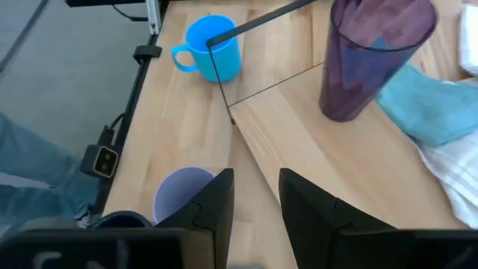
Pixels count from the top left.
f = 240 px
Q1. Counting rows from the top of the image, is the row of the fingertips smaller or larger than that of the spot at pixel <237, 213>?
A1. Smaller

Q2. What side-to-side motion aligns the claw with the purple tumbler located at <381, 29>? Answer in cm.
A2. Right by 14.9 cm

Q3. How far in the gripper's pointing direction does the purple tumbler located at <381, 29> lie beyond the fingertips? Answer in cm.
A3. 19.7 cm

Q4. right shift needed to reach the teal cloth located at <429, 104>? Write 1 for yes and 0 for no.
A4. 1

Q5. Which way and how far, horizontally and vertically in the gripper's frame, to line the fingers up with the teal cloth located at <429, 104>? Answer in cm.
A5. Right by 26.3 cm, then down by 2.3 cm

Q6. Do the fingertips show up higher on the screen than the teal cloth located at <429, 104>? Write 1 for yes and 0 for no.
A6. 0

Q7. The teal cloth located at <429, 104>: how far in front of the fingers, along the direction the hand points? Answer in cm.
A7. 24.3 cm

